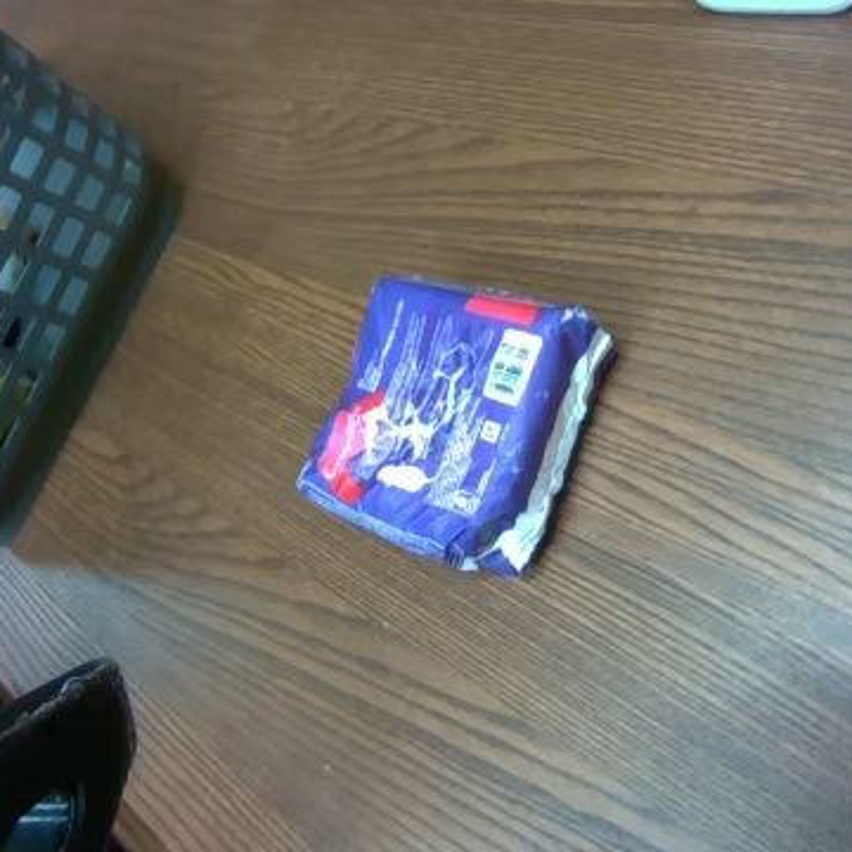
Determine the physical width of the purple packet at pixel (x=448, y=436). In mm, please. 120 mm
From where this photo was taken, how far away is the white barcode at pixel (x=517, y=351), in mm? 349 mm
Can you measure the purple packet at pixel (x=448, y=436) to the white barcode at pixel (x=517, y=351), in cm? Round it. 5 cm
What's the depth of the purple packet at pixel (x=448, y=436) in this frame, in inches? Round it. 14 in
